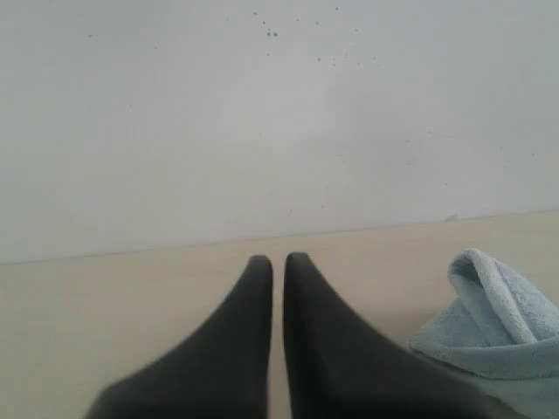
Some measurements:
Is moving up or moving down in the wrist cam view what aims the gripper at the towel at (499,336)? down
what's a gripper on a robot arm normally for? grasping and holding things
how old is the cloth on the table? can't tell from the photo
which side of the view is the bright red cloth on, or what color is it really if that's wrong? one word Blue-gray
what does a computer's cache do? It keeps frequently used data close by so it can be accessed faster.
